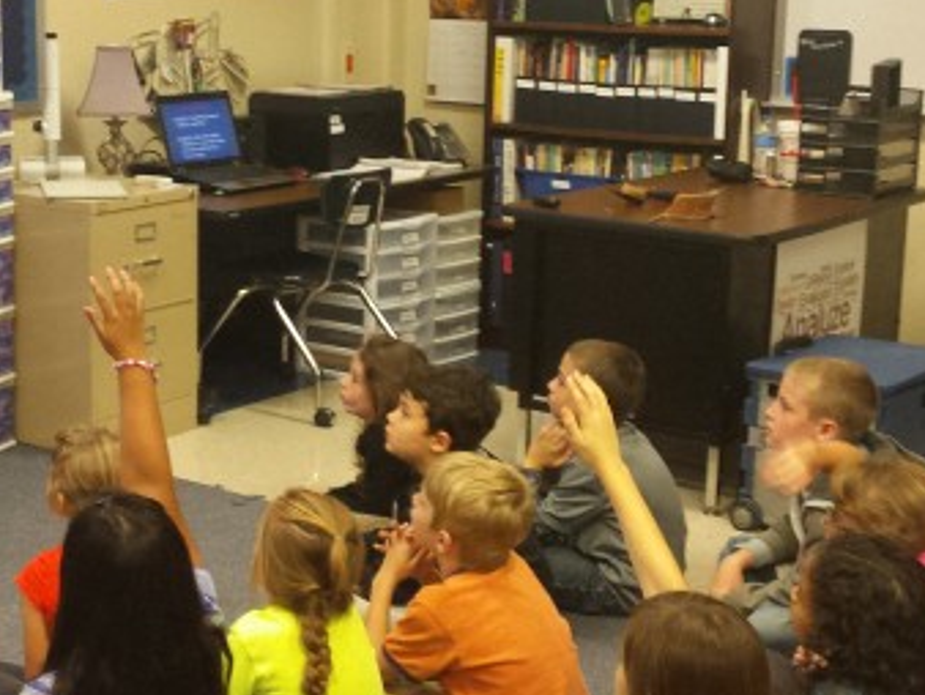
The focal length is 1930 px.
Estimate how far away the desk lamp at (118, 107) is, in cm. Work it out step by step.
Edge pixels: (131, 48), (99, 165)
Physical size ≈ 36.7 cm
Size in pixels = √((131 - 99)² + (165 - 48)²) = 121 px
Depth = focal length × physical size / size in pixels = 1930 × 36.7 / 121 = 585.4 cm
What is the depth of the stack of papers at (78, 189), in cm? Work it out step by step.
Edge pixels: (41, 187), (126, 187)
Physical size ≈ 24.0 cm
Size in pixels = 126 - 41 = 85 px
Depth = focal length × physical size / size in pixels = 1930 × 24.0 / 85 = 544.9 cm
